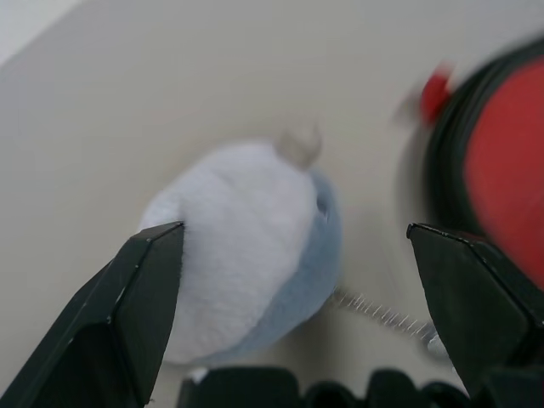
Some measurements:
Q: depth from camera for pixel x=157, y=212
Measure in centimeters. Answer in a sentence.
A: That's 10.9 cm.
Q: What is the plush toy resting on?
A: A pale, flat surface
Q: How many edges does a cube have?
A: Twelve
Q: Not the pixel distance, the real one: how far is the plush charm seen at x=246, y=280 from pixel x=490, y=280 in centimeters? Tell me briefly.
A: About 6.0 cm apart.
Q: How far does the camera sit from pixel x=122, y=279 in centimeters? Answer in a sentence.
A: It's roughly 6.6 cm from the lens.
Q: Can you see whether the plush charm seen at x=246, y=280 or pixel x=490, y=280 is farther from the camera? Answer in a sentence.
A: The plush charm seen at x=246, y=280 is further.
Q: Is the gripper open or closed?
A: Open
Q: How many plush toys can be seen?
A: One
